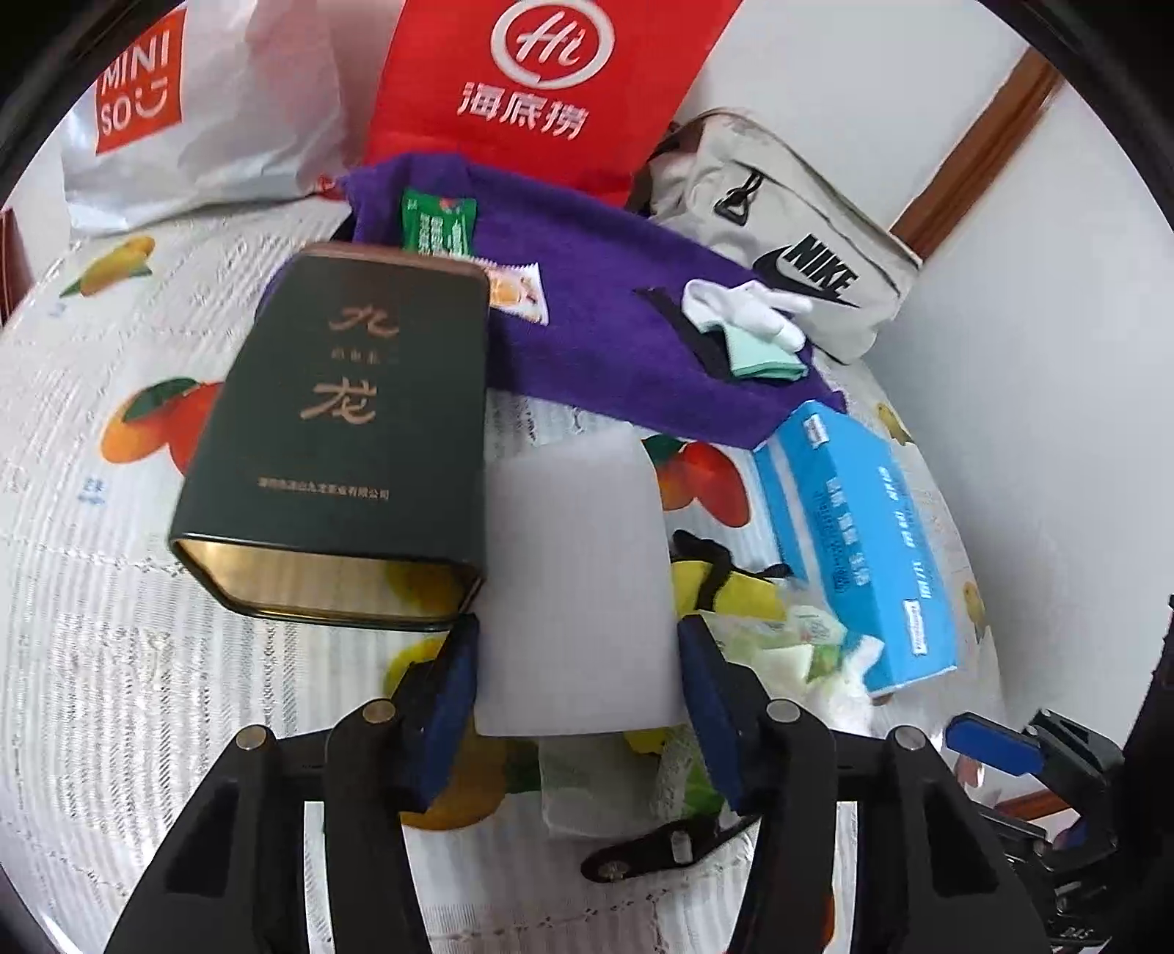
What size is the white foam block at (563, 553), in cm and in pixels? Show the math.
True size ≈ 7.7 cm
Edge pixels: (553, 444), (581, 733)
Apparent size = √((581 - 553)² + (733 - 444)²) = 290 px
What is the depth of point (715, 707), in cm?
8.2
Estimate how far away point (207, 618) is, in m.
0.108
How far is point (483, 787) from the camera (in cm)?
12.1
